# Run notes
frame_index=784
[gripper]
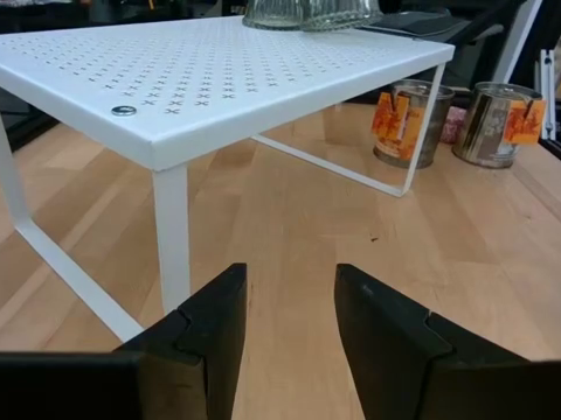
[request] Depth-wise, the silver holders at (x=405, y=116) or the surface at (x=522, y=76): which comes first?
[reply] the silver holders at (x=405, y=116)
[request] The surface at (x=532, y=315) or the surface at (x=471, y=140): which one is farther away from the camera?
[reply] the surface at (x=471, y=140)
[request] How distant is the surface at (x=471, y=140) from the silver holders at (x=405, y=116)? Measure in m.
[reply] 0.124 meters
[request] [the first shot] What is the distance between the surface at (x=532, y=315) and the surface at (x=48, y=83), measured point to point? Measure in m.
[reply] 0.350 meters
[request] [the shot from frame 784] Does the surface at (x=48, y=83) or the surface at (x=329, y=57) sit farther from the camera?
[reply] the surface at (x=329, y=57)
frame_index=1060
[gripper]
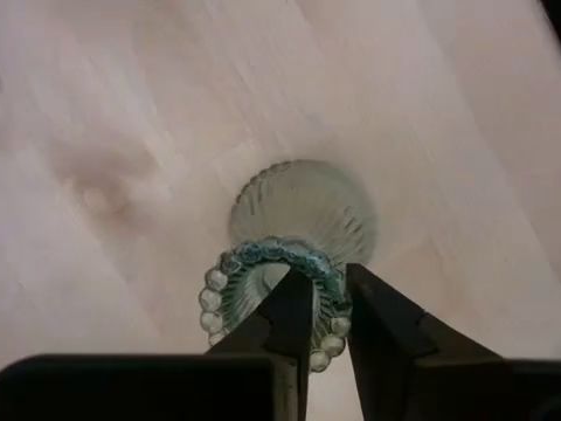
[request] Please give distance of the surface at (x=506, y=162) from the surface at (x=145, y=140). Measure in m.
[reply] 0.173 meters
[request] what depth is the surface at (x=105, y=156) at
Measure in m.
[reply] 0.183 meters
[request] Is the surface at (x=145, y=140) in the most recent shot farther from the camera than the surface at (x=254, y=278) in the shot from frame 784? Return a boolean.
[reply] false
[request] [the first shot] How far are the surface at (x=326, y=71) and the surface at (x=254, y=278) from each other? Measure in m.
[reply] 0.160 meters
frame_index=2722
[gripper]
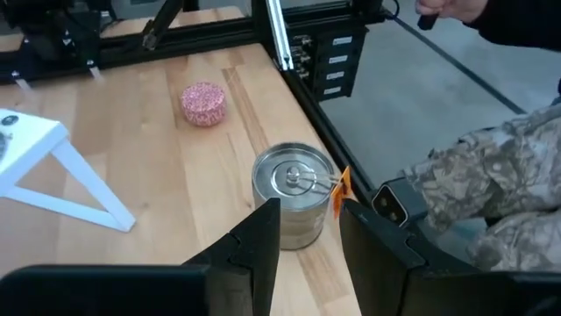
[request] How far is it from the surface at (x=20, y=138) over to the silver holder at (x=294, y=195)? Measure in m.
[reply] 0.200 meters
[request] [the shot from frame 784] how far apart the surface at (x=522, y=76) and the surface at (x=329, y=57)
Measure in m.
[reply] 0.571 meters
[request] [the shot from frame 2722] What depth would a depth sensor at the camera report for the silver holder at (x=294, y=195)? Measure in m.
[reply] 0.251 meters
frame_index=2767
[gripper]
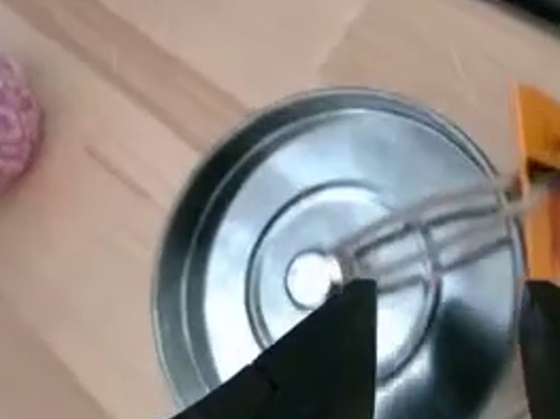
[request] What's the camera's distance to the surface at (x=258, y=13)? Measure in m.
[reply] 0.263 meters
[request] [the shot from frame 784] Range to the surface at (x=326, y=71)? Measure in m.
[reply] 0.232 meters
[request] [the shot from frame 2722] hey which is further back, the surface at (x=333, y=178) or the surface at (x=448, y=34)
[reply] the surface at (x=448, y=34)
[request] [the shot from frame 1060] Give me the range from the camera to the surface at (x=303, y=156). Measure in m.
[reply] 0.180 meters
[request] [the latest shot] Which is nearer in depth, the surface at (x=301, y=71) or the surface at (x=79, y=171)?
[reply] the surface at (x=301, y=71)
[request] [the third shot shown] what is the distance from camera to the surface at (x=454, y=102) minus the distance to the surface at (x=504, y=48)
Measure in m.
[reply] -0.452 meters
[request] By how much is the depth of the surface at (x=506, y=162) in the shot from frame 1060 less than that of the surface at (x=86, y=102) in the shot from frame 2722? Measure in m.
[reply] 0.264 meters
